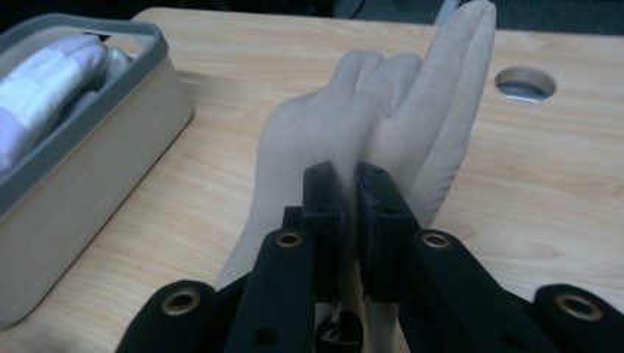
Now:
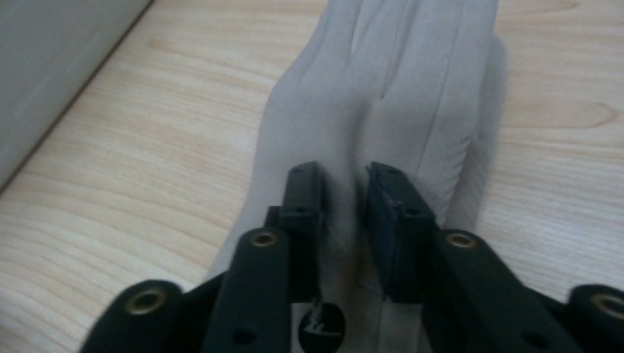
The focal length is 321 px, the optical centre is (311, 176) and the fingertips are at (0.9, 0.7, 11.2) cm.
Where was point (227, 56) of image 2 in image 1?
[242, 170]
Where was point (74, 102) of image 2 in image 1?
[130, 194]
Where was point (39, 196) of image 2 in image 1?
[104, 264]
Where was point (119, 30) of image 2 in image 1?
[166, 144]
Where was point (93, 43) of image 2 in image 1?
[149, 155]
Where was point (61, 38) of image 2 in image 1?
[132, 155]
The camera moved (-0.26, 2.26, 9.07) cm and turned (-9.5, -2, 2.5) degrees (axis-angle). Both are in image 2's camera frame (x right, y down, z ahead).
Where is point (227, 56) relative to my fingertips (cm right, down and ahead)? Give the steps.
In image 1: (242, 170)
Lens distortion: small
Corrected for the turn = (242, 170) rotated by (9.5, 2, -2.5) degrees = (251, 119)
Shift in y = 119 - 56 = 63 px
Pixels from centre = 119 - 176 = -57 px
Depth = (focal length × move down - pixels from centre × move ahead) / shift = (321 × 2.26 - (-57) × 9.07) / 63 = (725.46 - (-516.99)) / 63 = 1242.45 / 63 = 19.7 cm
Right of the camera = (x - centre x) × depth / focal length = (227 - 311) × 19.7 / 321 = -5.2 cm
Down from the camera = (y - centre y) × depth / focal length = (56 - 176) × 19.7 / 321 = -7.4 cm
Offset = (right, down, depth) - fingertips = (-5.2, -7.4, 19.7) - (0.9, 0.7, 11.2) = (-6.1, -8.1, 8.5) cm
If I closed now, would that point be between the fingertips? no
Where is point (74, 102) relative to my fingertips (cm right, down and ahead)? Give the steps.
In image 1: (130, 194)
Lens distortion: small
Corrected for the turn = (130, 194) rotated by (9.5, 2, -2.5) degrees = (144, 148)
Shift in x = 144 - 74 = 70 px
Pixels from centre = 144 - 311 = -167 px
Depth = (focal length × move right - pixels from centre × move ahead) / shift = (321 × (-0.26) - (-167) × 9.07) / 70 = (-83.46 - (-1514.69)) / 70 = 1431.23 / 70 = 20.4 cm
Right of the camera ≈ -15.2 cm
Down from the camera ≈ -4.8 cm
Offset = (right, down, depth) - fingertips = (-15.2, -4.8, 20.4) - (0.9, 0.7, 11.2) = (-16.1, -5.5, 9.2) cm
If I closed now, would that point be between the fingertips? no
